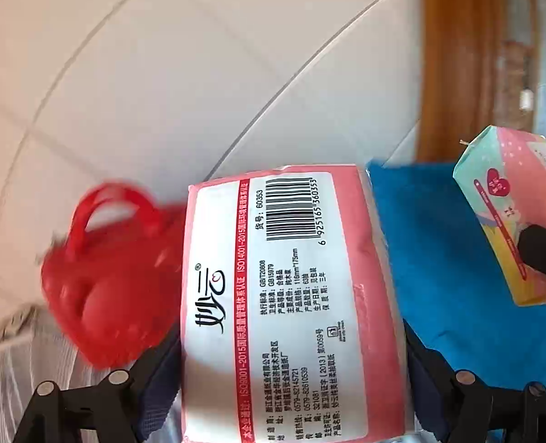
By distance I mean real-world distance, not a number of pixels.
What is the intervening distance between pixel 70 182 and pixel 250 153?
416 millimetres

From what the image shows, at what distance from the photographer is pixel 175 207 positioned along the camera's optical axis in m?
0.432

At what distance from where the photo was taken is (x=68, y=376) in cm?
36.1

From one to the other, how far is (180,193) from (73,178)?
25.1 cm

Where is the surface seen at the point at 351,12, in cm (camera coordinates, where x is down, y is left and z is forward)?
(-57.0, -19.7, 58.0)

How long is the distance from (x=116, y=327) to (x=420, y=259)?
43.8 cm

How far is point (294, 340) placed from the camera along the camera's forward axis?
0.081 meters

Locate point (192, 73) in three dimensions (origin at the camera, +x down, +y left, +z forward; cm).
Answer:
(-31.1, 17.0, 51.2)

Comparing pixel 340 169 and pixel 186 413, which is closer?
pixel 186 413

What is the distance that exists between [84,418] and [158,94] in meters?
0.579

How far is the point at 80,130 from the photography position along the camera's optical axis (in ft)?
1.480

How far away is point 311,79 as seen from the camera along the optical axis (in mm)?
626

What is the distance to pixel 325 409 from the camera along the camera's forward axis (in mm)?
69

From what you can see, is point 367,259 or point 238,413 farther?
point 367,259

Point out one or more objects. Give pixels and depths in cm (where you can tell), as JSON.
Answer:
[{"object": "red bear-shaped case", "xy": [108, 274], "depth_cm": 33.1}, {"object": "pink tissue pack", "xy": [286, 311], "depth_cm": 8.6}, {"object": "Kotex pack", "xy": [528, 215]}]

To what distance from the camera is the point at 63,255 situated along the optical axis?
1.033 ft

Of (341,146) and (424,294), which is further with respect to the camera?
(341,146)

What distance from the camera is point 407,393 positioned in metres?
0.069
